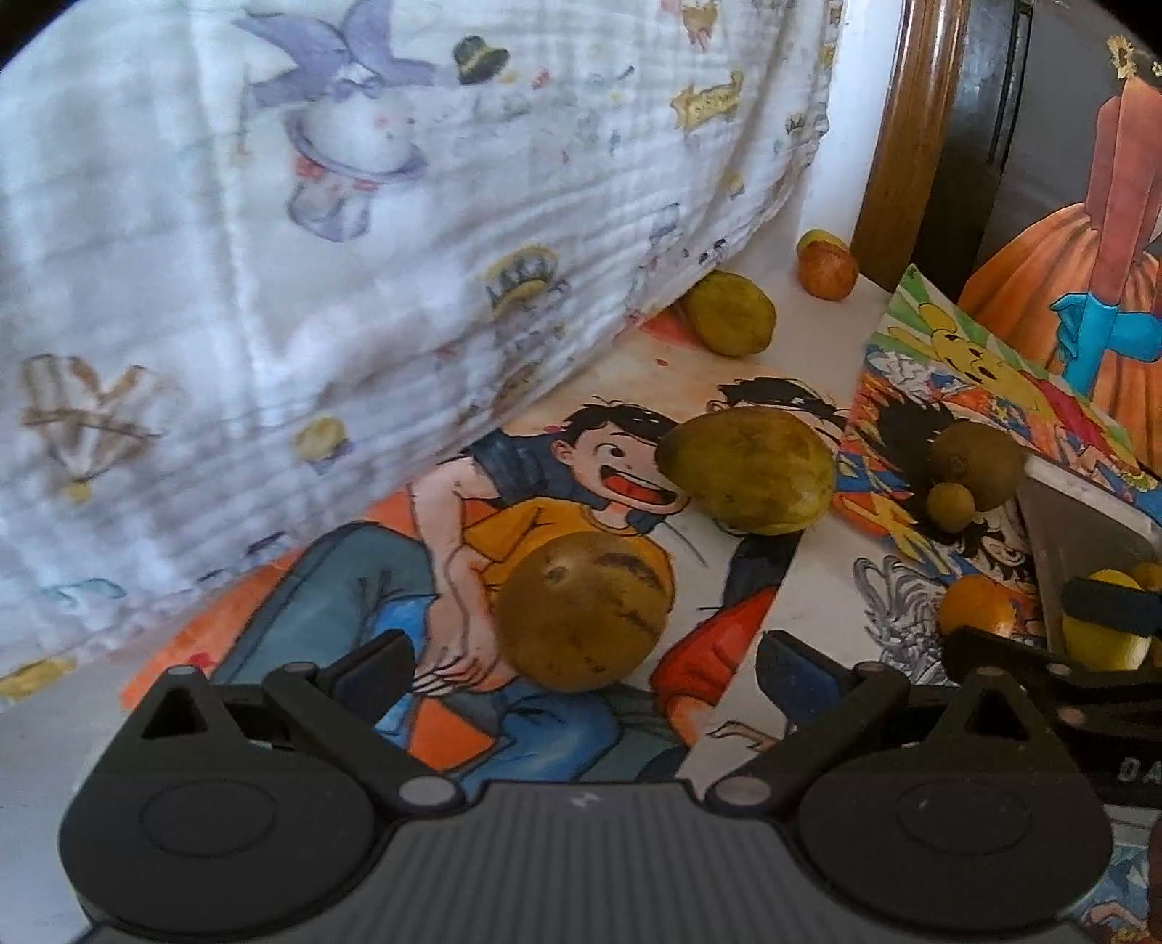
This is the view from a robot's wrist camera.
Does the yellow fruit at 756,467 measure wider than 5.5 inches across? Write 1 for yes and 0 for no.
0
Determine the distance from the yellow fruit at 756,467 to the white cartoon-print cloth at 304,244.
6 inches.
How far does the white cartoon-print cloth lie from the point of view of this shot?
4 inches.
